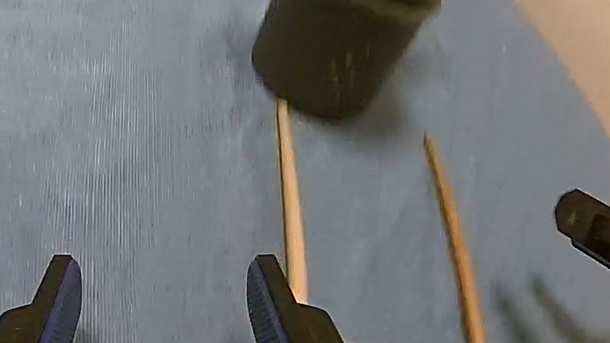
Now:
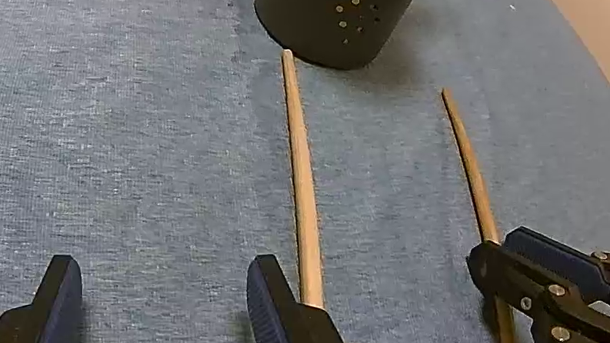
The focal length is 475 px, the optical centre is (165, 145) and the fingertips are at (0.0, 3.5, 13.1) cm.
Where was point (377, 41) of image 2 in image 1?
[368, 94]
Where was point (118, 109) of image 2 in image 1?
[120, 163]
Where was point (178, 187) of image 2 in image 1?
[176, 239]
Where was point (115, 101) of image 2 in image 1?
[117, 155]
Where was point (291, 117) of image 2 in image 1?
[284, 170]
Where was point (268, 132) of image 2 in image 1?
[262, 186]
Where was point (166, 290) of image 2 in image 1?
[164, 331]
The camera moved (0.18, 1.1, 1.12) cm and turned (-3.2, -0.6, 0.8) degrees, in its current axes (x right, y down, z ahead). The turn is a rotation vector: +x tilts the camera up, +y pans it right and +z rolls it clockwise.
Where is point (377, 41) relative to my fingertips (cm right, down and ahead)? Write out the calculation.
Match in image 1: (368, 94)
Lens distortion: too large to triangulate
Depth ≈ 21.5 cm
Right of the camera ≈ 10.5 cm
Down from the camera ≈ -5.1 cm
Offset = (right, down, depth) − fingertips = (10.5, -5.1, 21.5) − (0.0, 3.5, 13.1) = (10.5, -8.6, 8.4) cm
Between the fingers? no
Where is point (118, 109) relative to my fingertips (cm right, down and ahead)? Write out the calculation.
Match in image 1: (120, 163)
Lens distortion: small
Without the rotation = (120, 163) rotated by (3.2, 0.6, -0.8) degrees = (125, 137)
Parallax in y = 137 − 109 = 28 px
Pixels from centre = 137 − 145 = -8 px
Depth = (focal length × move down − pixels from centre × move ahead) ÷ parallax = (475 × 1.1 − (-8) × 1.12) ÷ 28 = (522.5 − (-8.96)) ÷ 28 = 531.46 ÷ 28 = 19.0 cm
Right of the camera = (x − centre x) × depth ÷ focal length = (118 − 165) × 19.0 ÷ 475 = -1.9 cm
Down from the camera = (y − centre y) × depth ÷ focal length = (109 − 145) × 19.0 ÷ 475 = -1.4 cm
Offset = (right, down, depth) − fingertips = (-1.9, -1.4, 19.0) − (0.0, 3.5, 13.1) = (-1.9, -4.9, 5.9) cm
Between the fingers? no
